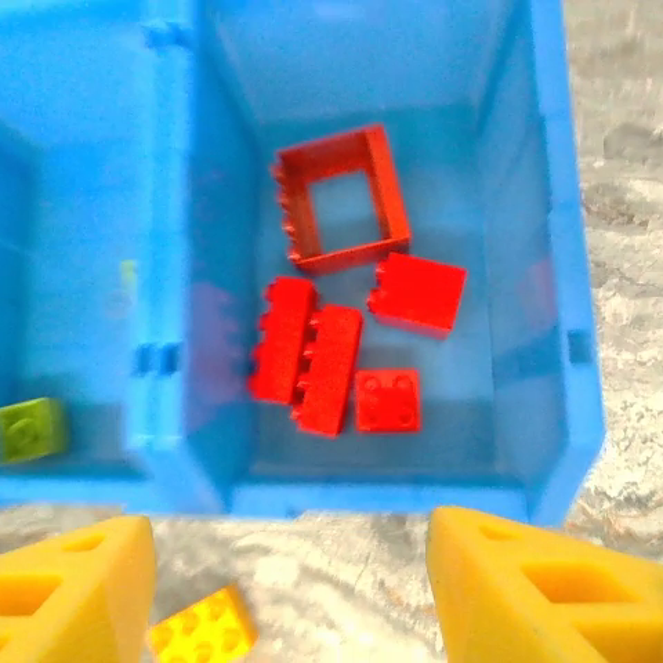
Along its own axes, the gripper should go toward the yellow brick located at (x=200, y=629) by forty-three millimetres to the left and one hundred eighty-two millimetres down.
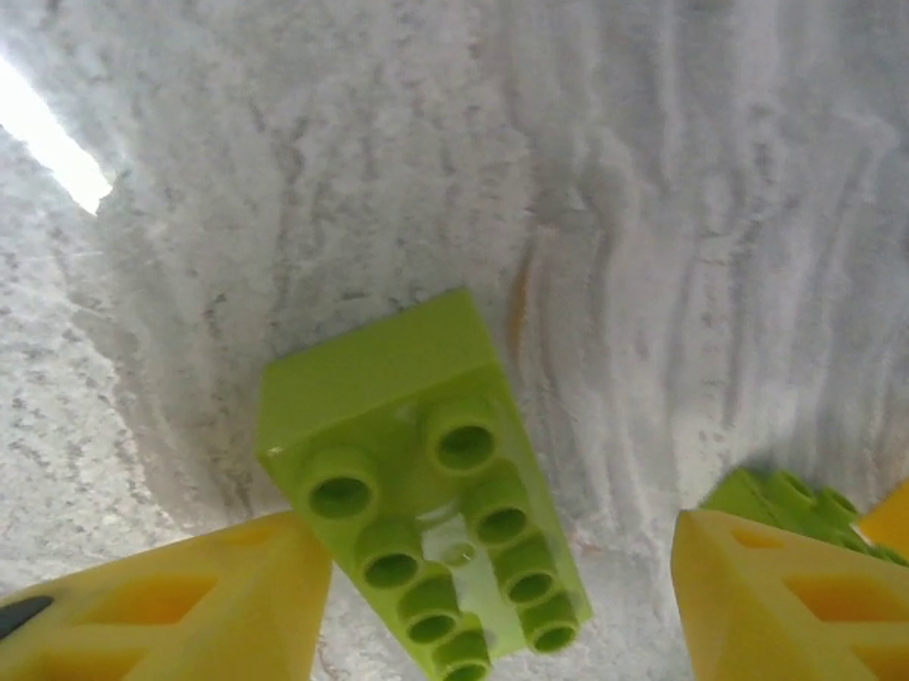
Along its own axes, the gripper should go toward the lime lego located at (x=403, y=456) by twelve millimetres to the left and twenty-five millimetres up.
